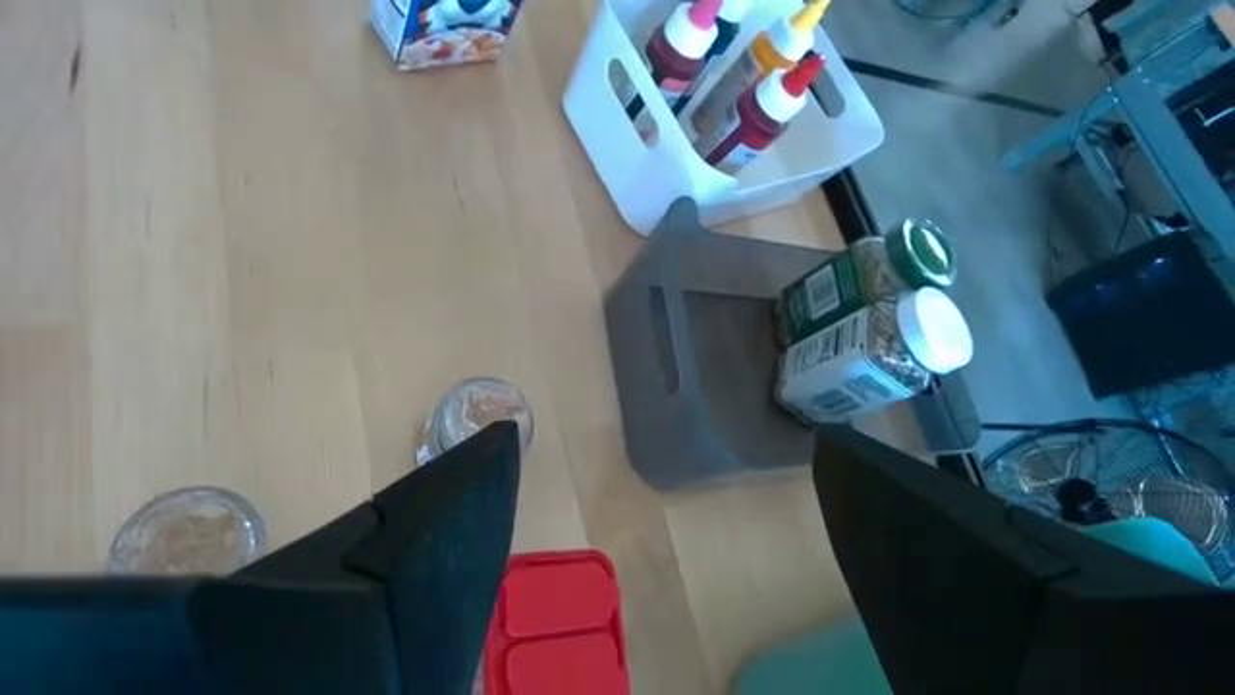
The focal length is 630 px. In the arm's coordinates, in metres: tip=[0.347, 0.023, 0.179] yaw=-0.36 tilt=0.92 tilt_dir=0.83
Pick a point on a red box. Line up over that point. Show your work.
Red box: pixel (554, 649)
Spot straight below the gripper: (437, 574)
Error right in the image: about 0.024 m
Error up in the image: about -0.029 m
Image right, in the arm's axes = (cos(yaw), sin(yaw)) = (cos(-0.36), sin(-0.36)) = (0.936, -0.352)
Image up, in the arm's axes = (-sin(yaw), cos(yaw)) = (0.352, 0.936)
Move = error right * image right + error up * image up = 0.024 * (0.936, -0.352) + (-0.029) * (0.352, 0.936) = (0.012, -0.036) m
Goal = tip + move = (0.347, 0.023) + (0.012, -0.036) = (0.359, -0.013) m
Distance to move = sqrt(0.012^2 + (-0.036)^2) = 0.038 m
Lined up before moving (within 0.02 m)? 0.038 >= 0.02, so no
